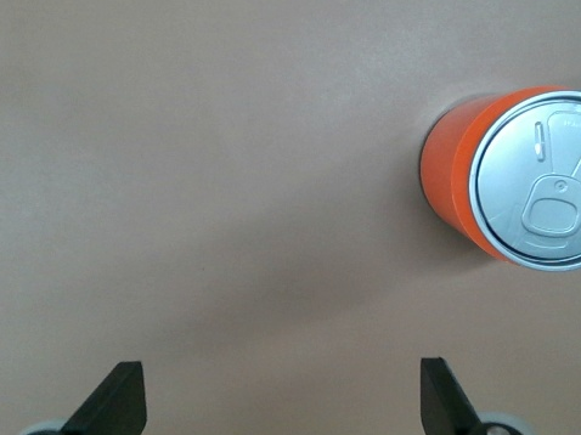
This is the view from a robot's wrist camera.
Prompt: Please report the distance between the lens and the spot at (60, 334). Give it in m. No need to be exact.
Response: About 0.71 m from the camera.

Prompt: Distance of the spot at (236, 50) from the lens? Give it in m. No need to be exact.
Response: It's roughly 0.61 m from the lens.

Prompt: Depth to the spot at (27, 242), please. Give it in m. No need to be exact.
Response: 0.69 m.

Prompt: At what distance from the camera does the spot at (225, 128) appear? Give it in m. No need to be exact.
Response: It's about 0.63 m away.

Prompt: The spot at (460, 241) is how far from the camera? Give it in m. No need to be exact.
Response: It's about 0.63 m away.

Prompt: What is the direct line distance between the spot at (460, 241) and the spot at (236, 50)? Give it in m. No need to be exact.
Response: The distance is about 0.39 m.

